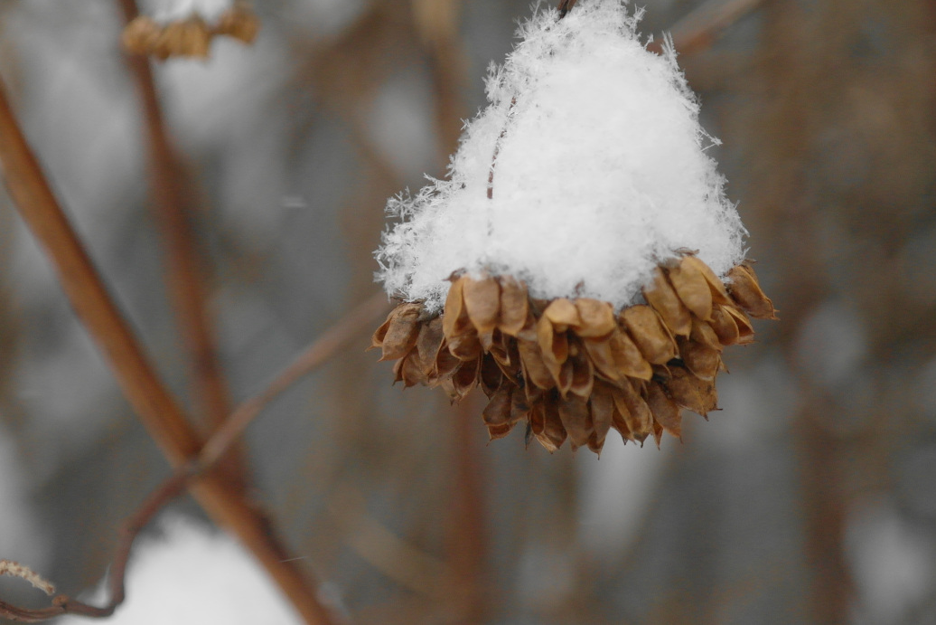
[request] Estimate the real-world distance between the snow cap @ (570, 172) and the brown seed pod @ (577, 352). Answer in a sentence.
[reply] They're about 20 mm apart.
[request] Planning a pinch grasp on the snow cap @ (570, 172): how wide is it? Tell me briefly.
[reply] 40 mm or so.
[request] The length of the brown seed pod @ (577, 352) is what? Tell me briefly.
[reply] 40 mm.
